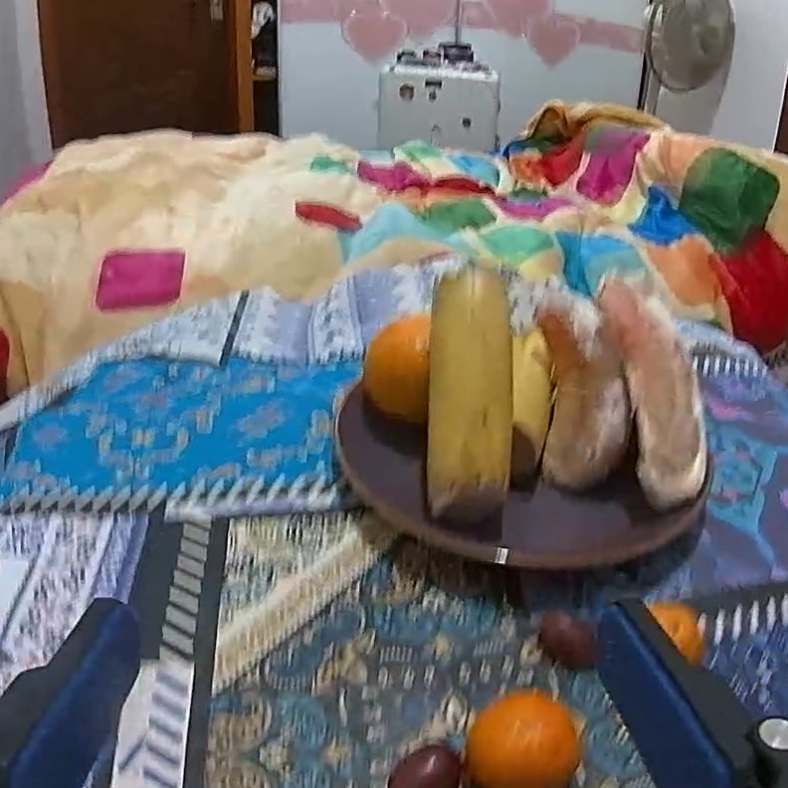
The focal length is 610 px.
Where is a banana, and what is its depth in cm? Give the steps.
Pixel: (469, 345)
Opposite edges: (467, 523), (473, 266)
Apparent span = sqrt((473 - 467)^2 + (523 - 266)^2) = 257 px
Real span ≈ 11.4 cm
Distance from the camera = focal length * real span / apparent span = 610 * 11.4 / 257 = 27.1 cm
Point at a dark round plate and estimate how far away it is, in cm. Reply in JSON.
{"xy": [546, 525], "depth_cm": 26.4}
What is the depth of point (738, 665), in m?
0.201
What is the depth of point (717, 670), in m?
0.201
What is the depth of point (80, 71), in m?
2.062
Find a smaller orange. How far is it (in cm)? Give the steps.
Pixel: (397, 354)
Opposite edges: (394, 417), (397, 320)
Apparent span = sqrt((397 - 394)^2 + (417 - 320)^2) = 97 px
Real span ≈ 5.0 cm
Distance from the camera = focal length * real span / apparent span = 610 * 5.0 / 97 = 31.4 cm
